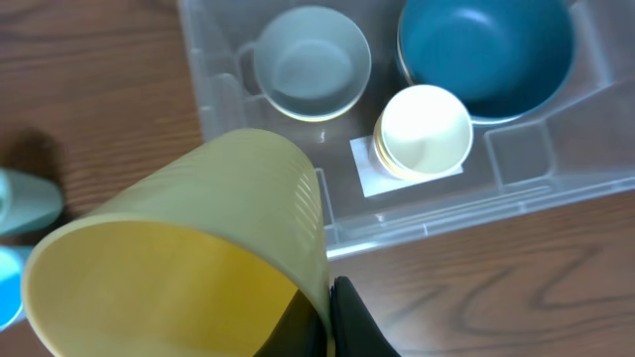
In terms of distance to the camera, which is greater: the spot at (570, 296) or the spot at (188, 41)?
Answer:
The spot at (570, 296)
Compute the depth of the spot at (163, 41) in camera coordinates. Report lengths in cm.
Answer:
40.8 centimetres
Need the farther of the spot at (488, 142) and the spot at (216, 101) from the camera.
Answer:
The spot at (488, 142)
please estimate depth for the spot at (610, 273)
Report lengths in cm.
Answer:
37.9 centimetres
